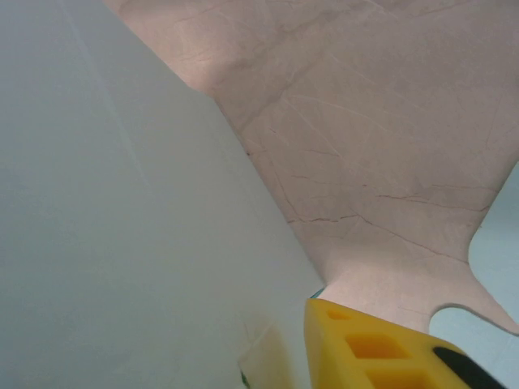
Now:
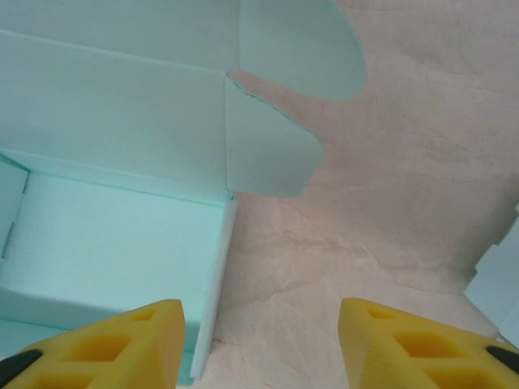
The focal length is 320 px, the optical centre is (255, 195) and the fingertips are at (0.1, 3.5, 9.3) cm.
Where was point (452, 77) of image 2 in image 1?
out of view
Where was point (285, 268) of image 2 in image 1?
[288, 62]
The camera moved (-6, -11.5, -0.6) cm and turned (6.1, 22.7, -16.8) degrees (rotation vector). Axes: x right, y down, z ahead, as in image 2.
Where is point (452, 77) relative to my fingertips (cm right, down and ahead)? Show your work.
Same point in image 1: out of view, so can't triangulate
Estimated depth ≈ 22.8 cm
Right of the camera ≈ 14.2 cm
Down from the camera ≈ -8.6 cm
Offset = (right, down, depth) - fingertips = (14.2, -8.6, 22.8) - (0.1, 3.5, 9.3) = (14.1, -12.1, 13.5) cm
Between the fingers? no
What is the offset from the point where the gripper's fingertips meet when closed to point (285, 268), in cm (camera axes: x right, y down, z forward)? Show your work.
Same point in image 1: (288, 62)
Lens distortion: small
Corrected for the turn = (288, 62) rotated by (-6.1, -22.7, 16.8) degrees = (194, 95)
Parallax in y = 95 - 268 = -173 px
Pixels from centre = 95 - 195 = -100 px
Depth = (focal length · move down - pixels from centre · move ahead) / parallax = (320 · (-11.5) - (-100) · (-0.6)) / (-173) = (-3680 - 60) / (-173) = -3740 / (-173) = 21.6 cm
Right of the camera = (x - centre x) · depth / focal length = (285 - 255) · 21.6 / 320 = 2.0 cm
Down from the camera = (y - centre y) · depth / focal length = (268 - 195) · 21.6 / 320 = 4.9 cm
Offset = (right, down, depth) - fingertips = (2.0, 4.9, 21.6) - (0.1, 3.5, 9.3) = (1.9, 1.4, 12.3) cm
Between the fingers? no
